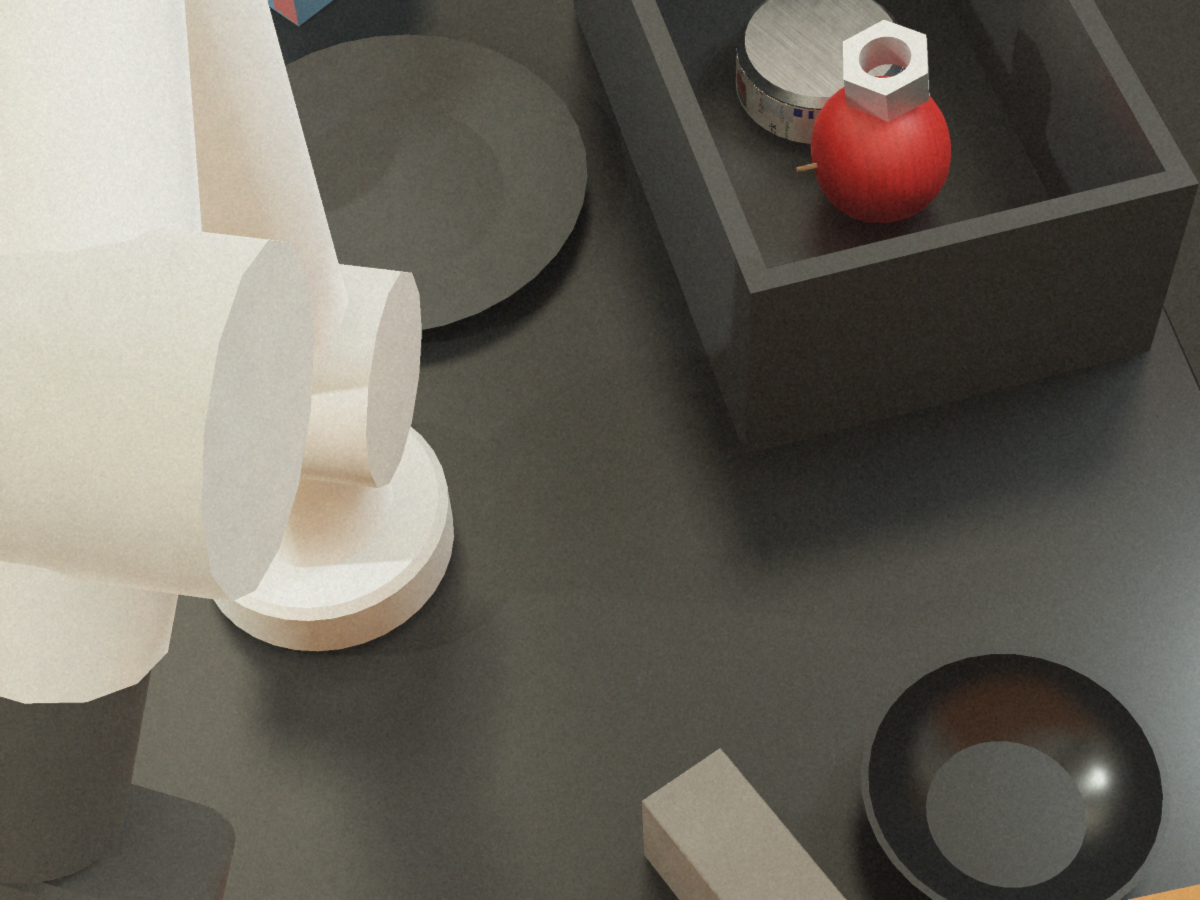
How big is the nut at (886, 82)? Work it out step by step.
Actual size ~ 4.9 cm
Edges: (883, 20), (888, 121)
Apparent size = sqrt((888 - 883)**2 + (121 - 20)**2) = 101 px
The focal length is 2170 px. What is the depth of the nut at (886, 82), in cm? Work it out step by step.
Distance from the camera = focal length * actual size / apparent size = 2170 * 4.9 / 101 = 105.3 cm
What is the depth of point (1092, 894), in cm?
85.6
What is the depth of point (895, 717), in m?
0.893
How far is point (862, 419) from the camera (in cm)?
100.4
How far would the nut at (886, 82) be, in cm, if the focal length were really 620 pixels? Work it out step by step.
Distance from the camera = focal length * actual size / apparent size = 620 * 4.9 / 101 = 30.1 cm
